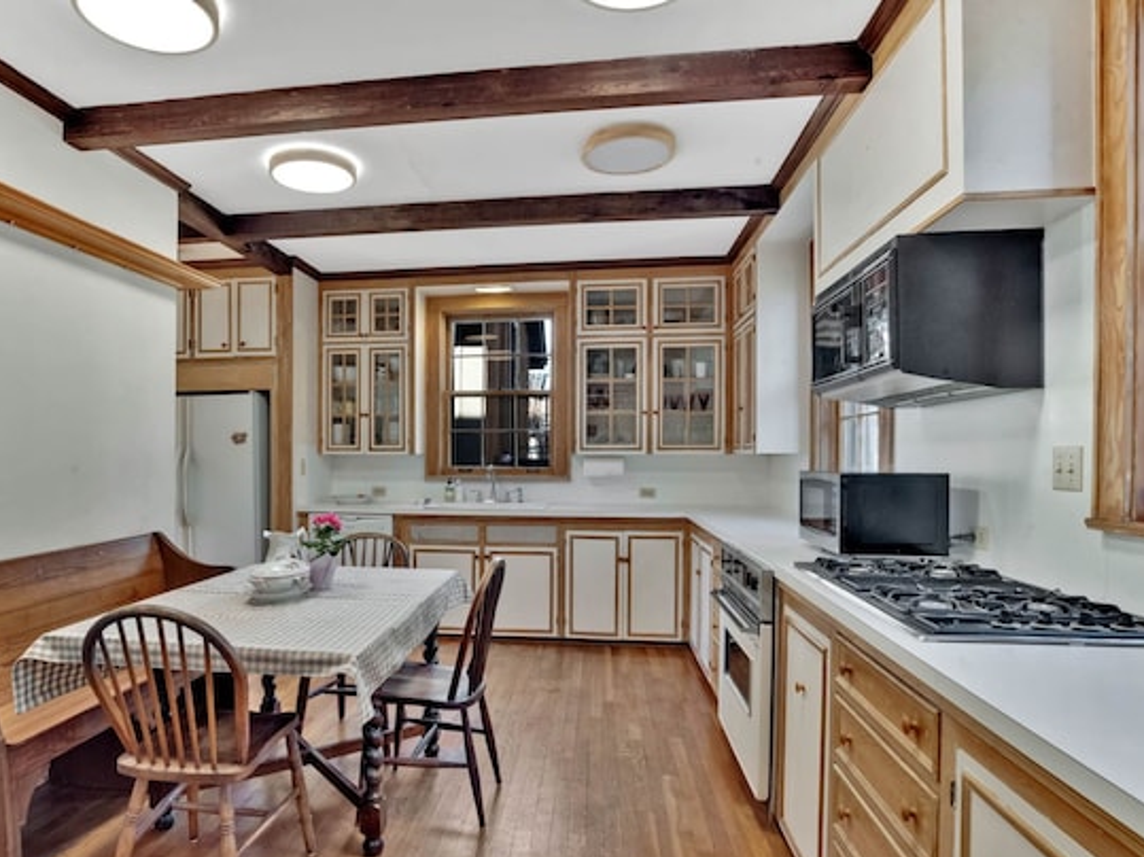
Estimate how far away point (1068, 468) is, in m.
1.548
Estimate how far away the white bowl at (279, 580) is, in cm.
228.9
